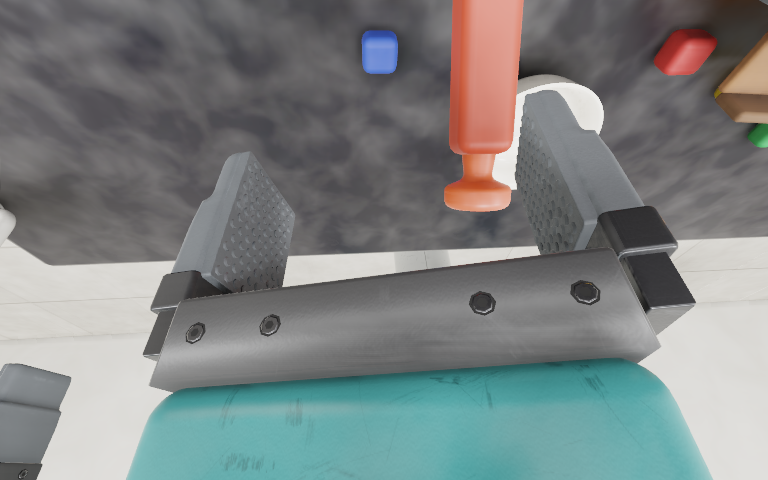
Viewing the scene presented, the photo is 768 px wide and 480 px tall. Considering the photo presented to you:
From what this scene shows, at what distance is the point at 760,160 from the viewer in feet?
1.265

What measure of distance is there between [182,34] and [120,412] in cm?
298.1

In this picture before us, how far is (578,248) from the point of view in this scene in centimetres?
8.3

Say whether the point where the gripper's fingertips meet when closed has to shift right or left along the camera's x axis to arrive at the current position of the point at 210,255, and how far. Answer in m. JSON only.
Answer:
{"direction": "left", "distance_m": 0.052}

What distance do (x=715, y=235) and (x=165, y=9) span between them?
735 millimetres

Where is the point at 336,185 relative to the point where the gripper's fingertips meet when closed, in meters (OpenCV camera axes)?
(-0.055, -0.032, 0.244)

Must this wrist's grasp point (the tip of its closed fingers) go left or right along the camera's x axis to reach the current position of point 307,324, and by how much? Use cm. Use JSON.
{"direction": "left", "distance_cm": 1.8}

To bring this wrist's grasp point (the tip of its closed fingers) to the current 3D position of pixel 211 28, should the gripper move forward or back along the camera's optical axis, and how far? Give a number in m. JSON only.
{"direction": "forward", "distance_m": 0.109}

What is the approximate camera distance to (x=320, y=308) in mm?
69

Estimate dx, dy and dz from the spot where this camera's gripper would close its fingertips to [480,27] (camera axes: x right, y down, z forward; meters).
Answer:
(0.037, -0.058, 0.008)

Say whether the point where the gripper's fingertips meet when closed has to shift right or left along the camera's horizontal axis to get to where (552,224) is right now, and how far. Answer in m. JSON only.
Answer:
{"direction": "right", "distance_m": 0.047}

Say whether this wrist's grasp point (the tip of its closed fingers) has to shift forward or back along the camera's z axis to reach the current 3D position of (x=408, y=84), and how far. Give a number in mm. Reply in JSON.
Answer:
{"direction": "forward", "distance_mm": 153}

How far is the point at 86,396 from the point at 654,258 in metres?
3.336

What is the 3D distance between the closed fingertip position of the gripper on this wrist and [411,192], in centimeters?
26.5

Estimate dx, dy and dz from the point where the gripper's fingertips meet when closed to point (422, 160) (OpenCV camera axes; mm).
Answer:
(38, -55, 223)

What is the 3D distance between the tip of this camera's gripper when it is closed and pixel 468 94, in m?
0.050

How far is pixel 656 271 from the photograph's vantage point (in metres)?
0.065

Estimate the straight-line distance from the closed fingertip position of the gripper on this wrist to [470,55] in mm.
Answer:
60

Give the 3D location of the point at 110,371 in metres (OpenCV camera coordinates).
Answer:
(-2.017, 0.970, 2.460)

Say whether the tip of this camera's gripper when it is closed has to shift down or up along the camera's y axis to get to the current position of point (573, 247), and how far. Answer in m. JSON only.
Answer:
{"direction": "down", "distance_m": 0.031}
